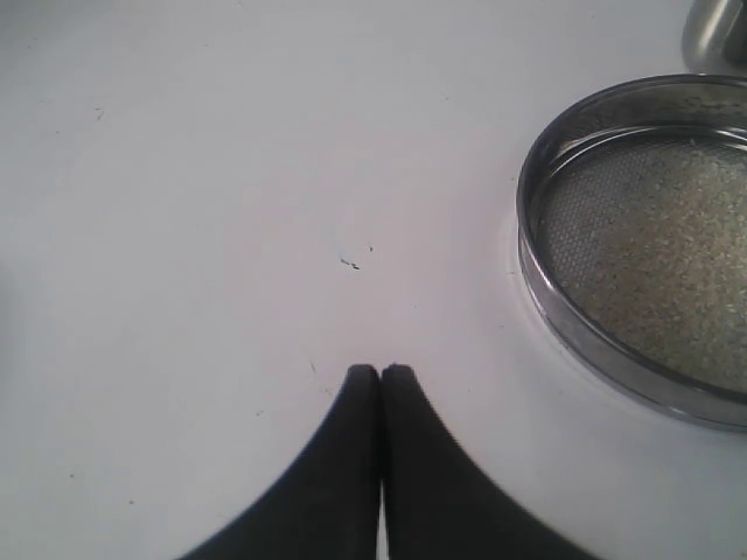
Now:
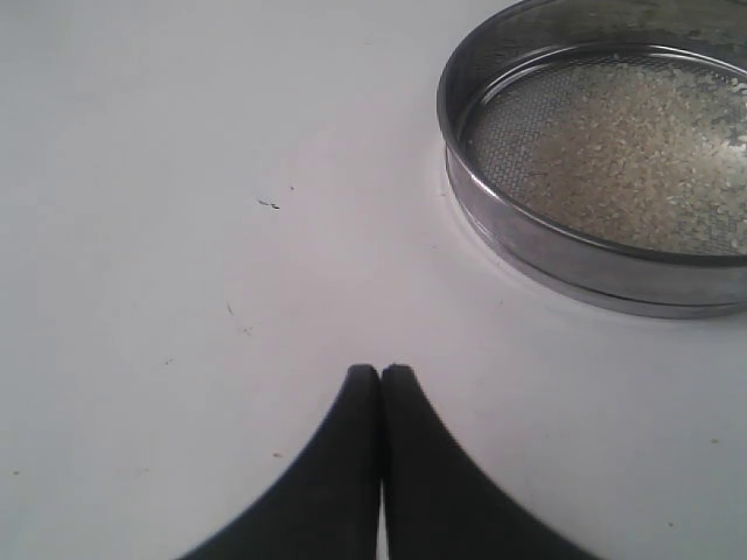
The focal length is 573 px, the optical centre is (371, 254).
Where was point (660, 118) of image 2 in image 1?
[729, 216]
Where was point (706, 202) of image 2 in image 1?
out of view
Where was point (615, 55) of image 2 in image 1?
[692, 140]
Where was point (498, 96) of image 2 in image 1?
[573, 173]
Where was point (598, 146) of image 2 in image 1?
[665, 240]
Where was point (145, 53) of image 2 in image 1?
[237, 85]
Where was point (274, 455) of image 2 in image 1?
hidden
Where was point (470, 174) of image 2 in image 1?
[545, 277]
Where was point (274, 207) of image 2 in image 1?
[355, 267]
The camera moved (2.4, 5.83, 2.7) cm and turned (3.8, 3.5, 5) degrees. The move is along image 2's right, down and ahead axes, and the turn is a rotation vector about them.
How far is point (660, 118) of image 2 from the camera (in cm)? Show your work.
Same point in image 1: (729, 216)
Lens distortion: small
Without the rotation = (729, 216) rotated by (-3.8, -3.5, -5) degrees = (678, 226)
Disparity in y = 226 - 118 = 108 px
Pixels from centre = 226 - 254 = -28 px
Depth = (focal length · move down - pixels from centre · move ahead) / disparity = (573 · 5.83 - (-28) · 2.7) / 108 = (3340.59 - (-75.6)) / 108 = 3416.19 / 108 = 31.6 cm
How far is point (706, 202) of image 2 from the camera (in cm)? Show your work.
Same point in image 1: out of view, so can't triangulate
Depth ≈ 27.5 cm
